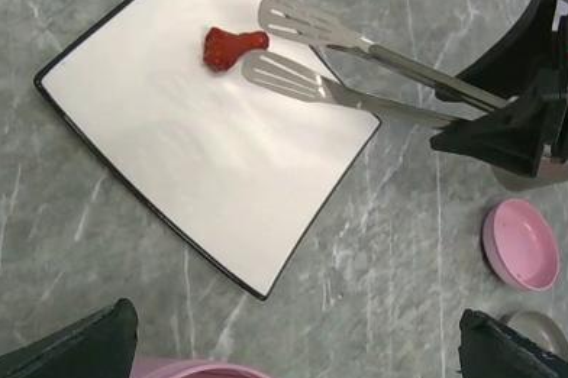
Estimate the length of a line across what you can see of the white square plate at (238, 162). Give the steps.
Actual size ≈ 21.4 cm
Edge pixels: (124, 0), (313, 217)
Size in pixels = √((313 − 124)² + (217 − 0)²) = 288 px
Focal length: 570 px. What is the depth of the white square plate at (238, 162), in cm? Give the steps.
Depth = focal length × actual size / size in pixels = 570 × 21.4 / 288 = 42.4 cm
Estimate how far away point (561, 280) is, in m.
0.76
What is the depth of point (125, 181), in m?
0.38
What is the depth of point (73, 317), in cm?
36.5
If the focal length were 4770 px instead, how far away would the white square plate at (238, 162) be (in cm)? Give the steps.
Depth = focal length × actual size / size in pixels = 4770 × 21.4 / 288 = 354.4 cm
